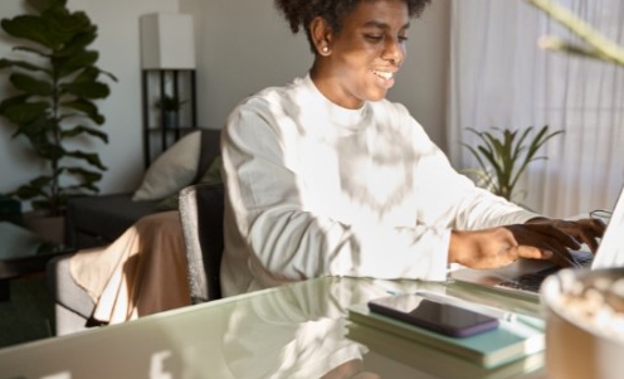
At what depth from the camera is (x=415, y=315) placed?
2.82 feet

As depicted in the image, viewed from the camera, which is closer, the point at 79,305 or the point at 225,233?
the point at 225,233

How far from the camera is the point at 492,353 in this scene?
754mm

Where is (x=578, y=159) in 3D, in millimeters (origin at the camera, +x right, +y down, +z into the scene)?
(1113, -126, 3107)

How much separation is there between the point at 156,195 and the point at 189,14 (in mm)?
1696

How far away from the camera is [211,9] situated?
18.2 feet

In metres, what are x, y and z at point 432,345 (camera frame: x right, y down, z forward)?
(0.13, 0.17, 0.82)

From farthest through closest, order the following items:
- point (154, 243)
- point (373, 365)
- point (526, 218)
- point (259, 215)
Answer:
point (154, 243)
point (526, 218)
point (259, 215)
point (373, 365)

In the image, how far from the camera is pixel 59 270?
2.86 metres

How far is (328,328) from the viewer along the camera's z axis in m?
0.90

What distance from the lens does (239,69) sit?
5.28 meters

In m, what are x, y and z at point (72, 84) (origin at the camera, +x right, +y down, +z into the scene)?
(-1.60, -0.70, 5.11)

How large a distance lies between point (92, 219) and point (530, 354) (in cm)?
402

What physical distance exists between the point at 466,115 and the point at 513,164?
1.57 ft

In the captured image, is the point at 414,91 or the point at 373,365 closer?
the point at 373,365

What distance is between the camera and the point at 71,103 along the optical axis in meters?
5.13

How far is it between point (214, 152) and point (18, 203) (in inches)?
51.8

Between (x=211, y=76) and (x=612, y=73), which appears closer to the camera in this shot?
(x=612, y=73)

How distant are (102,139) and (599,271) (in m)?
5.29

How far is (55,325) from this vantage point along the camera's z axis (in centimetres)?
320

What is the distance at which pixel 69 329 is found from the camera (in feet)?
9.55

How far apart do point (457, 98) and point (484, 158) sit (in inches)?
12.7

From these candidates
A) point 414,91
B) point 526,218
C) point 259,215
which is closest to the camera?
point 259,215
